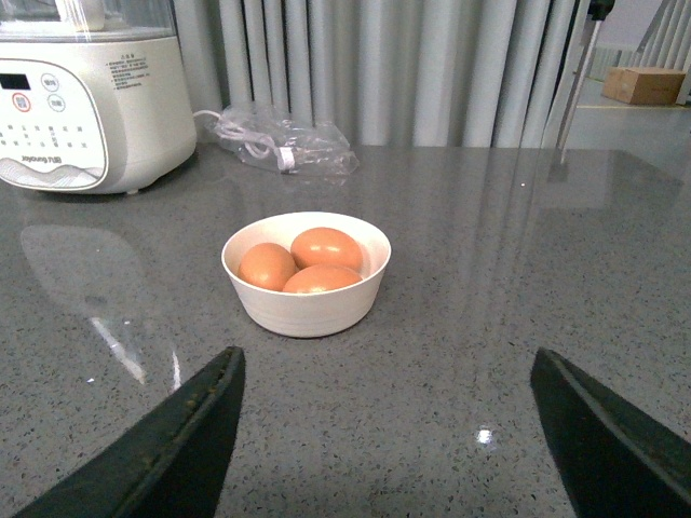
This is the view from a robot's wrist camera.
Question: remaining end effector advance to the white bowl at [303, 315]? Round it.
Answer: 14 cm ahead.

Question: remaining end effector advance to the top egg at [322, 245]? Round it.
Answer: 21 cm ahead.

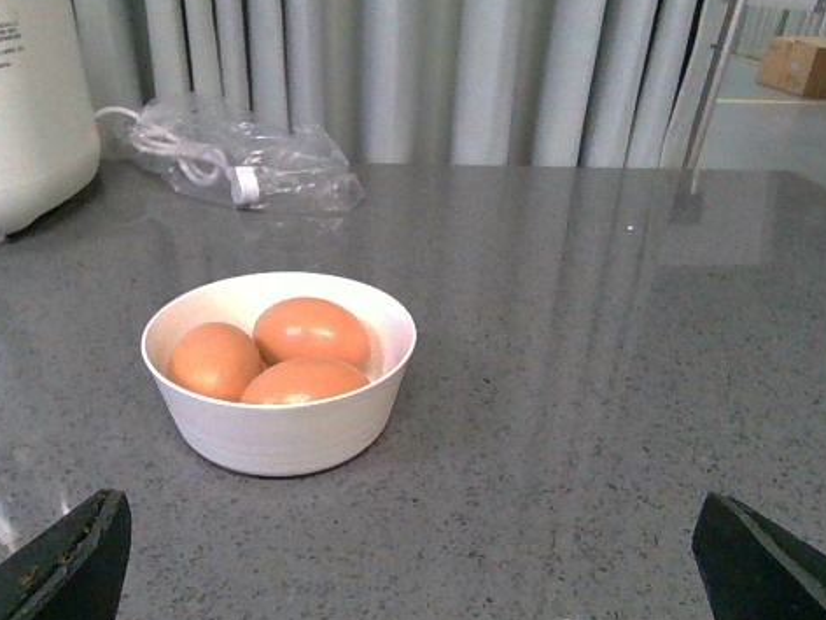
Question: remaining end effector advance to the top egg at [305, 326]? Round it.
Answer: 21 cm ahead.

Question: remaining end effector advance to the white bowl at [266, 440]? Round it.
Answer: 14 cm ahead.

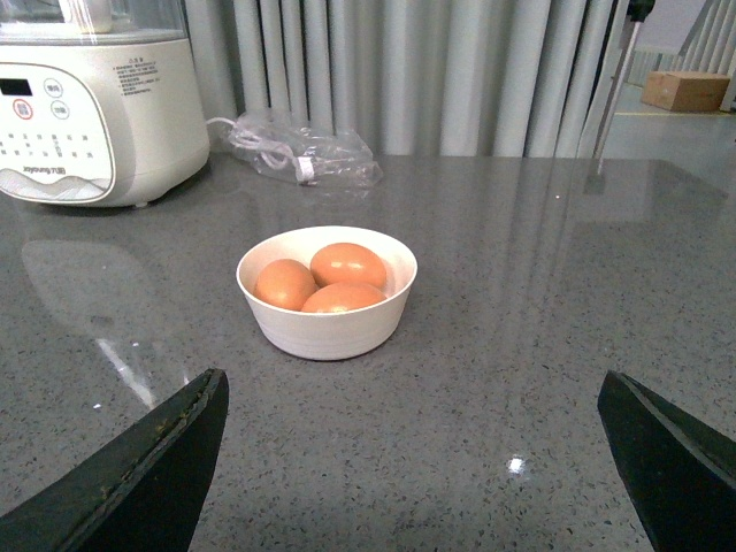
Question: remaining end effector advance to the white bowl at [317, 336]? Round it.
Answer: 14 cm ahead.

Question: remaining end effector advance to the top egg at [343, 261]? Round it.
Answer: 21 cm ahead.

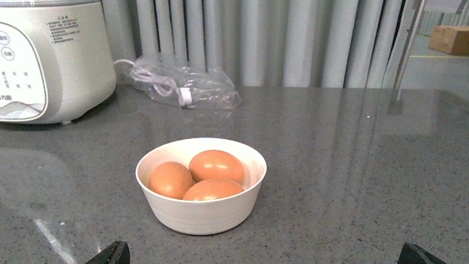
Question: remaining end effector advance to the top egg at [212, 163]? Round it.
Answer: 21 cm ahead.

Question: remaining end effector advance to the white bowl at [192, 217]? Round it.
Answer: 14 cm ahead.

